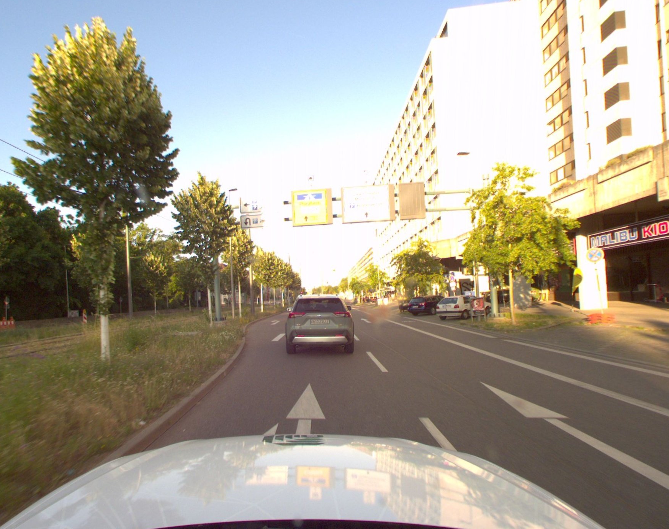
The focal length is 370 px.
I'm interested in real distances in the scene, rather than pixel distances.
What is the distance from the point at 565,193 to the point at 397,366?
18111 mm

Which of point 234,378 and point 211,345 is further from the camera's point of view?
point 211,345

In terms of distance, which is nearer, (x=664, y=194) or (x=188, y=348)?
(x=188, y=348)

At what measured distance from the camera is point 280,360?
29.6ft

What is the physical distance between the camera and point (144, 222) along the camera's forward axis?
7775 millimetres

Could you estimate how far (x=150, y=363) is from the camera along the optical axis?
654 centimetres

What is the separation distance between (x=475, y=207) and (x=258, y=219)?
11604 mm

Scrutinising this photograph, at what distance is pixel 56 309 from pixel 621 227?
4878 cm

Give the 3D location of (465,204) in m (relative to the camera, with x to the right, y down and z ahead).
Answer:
(6.03, -2.74, 18.92)

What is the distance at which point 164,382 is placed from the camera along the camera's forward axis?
5168 mm

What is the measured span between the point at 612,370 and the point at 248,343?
9929 millimetres

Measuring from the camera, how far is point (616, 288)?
98.4 feet

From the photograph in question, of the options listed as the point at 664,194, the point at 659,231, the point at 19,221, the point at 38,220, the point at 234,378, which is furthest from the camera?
the point at 38,220

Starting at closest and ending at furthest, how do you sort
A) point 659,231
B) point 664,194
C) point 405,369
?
1. point 405,369
2. point 664,194
3. point 659,231

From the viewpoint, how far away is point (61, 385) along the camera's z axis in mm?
4364

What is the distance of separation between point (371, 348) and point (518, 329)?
24.5ft

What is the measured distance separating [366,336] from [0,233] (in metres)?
19.0

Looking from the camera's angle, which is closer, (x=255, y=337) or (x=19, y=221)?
(x=255, y=337)

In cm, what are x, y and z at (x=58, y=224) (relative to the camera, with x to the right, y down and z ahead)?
(-2954, -433, 3658)

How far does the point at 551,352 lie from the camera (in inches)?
407

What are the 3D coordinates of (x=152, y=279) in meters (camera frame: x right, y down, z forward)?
(-18.82, 1.49, 35.97)

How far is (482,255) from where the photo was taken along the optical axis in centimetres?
1764

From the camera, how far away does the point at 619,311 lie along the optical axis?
780 inches
